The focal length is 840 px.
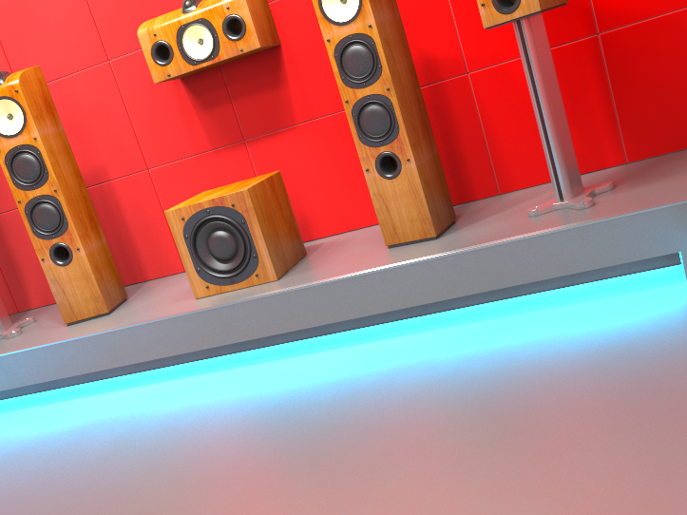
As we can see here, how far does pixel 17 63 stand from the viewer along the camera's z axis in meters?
3.87

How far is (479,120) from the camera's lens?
3.37 meters

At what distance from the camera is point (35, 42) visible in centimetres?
382

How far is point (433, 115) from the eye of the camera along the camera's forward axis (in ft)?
11.2

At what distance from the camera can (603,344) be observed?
90.2 inches

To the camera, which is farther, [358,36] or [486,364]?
[358,36]

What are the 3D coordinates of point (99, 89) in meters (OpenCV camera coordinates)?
(-1.09, -0.75, 3.80)

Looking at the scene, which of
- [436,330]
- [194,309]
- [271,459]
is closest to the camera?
[271,459]

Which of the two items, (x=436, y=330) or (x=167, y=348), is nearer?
(x=436, y=330)

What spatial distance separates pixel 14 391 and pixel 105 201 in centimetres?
95

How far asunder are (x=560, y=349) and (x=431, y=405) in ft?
1.34

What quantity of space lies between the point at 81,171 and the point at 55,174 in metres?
0.58

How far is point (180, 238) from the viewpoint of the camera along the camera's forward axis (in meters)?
3.20

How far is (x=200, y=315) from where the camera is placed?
10.0ft

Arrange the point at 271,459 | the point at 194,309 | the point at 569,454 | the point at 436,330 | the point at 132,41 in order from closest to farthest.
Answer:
the point at 569,454, the point at 271,459, the point at 436,330, the point at 194,309, the point at 132,41

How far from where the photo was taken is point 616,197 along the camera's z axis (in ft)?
9.17

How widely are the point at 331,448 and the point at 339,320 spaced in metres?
0.79

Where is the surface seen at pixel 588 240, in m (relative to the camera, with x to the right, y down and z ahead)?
(0.75, -0.05, 2.60)

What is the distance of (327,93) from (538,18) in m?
1.01

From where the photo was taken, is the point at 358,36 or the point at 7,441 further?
the point at 7,441

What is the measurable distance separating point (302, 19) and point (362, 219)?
85 cm

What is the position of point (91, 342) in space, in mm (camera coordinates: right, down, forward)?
(-970, 328, 3231)

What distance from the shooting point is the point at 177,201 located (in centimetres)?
385
